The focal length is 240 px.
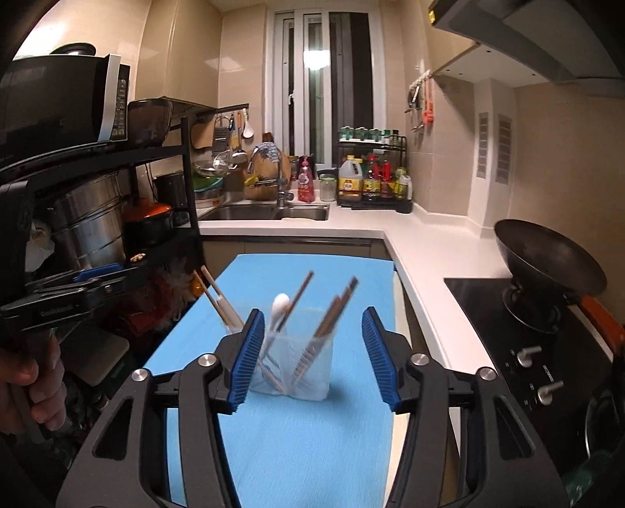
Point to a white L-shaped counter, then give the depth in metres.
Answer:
(426, 250), 0.743 metres

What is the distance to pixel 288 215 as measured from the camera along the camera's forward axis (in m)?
1.275

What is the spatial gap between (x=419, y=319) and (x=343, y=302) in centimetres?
31.2

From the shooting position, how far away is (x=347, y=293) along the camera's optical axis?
0.245 m

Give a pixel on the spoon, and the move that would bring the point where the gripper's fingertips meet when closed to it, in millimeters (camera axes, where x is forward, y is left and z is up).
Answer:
(279, 309), offset (185, 45, -35)

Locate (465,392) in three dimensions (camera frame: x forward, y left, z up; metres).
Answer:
(0.061, -0.053, -0.048)

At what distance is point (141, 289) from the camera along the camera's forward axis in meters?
0.731

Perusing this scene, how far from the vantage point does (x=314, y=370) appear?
31.1 cm

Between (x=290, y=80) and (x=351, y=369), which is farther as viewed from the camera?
(x=290, y=80)

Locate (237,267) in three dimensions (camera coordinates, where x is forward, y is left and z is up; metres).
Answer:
(0.760, 0.244, -0.036)

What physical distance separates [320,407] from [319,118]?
60.17 inches

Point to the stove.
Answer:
(527, 352)

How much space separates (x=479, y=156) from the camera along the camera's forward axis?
2.611 feet

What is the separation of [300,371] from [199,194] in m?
1.284

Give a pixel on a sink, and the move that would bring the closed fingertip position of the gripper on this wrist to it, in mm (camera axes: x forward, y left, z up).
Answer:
(270, 212), offset (1189, 237, 278)

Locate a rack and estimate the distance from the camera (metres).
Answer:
[372, 204], 1.269 metres

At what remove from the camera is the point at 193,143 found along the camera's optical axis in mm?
1352

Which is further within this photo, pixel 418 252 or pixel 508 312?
pixel 418 252

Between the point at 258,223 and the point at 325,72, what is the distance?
1.098 m

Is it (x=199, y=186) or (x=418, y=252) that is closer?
(x=418, y=252)

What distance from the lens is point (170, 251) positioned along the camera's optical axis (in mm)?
788

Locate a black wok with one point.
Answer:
[547, 266]

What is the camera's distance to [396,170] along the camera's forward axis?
1253mm
